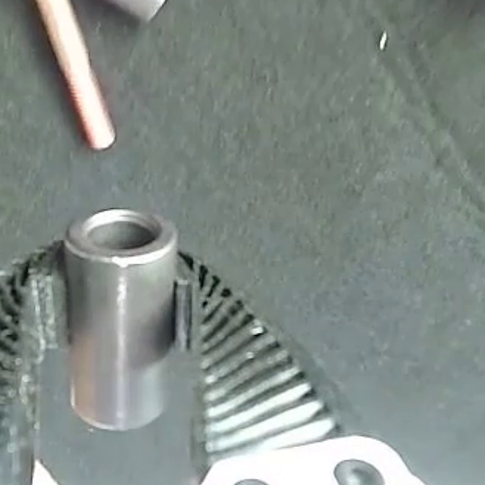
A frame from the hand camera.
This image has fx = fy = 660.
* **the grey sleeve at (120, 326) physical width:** 2.0 centimeters
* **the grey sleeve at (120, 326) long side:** 4.2 centimeters
